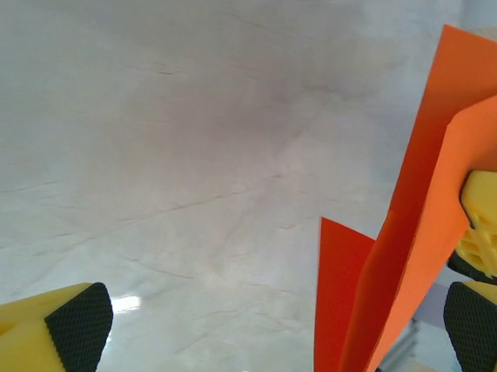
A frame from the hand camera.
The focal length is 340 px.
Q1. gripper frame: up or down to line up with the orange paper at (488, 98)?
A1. up

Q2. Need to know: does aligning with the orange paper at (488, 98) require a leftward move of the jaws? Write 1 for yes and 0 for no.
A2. 0

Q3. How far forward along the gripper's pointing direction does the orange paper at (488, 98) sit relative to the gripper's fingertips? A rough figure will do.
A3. roughly 8 cm

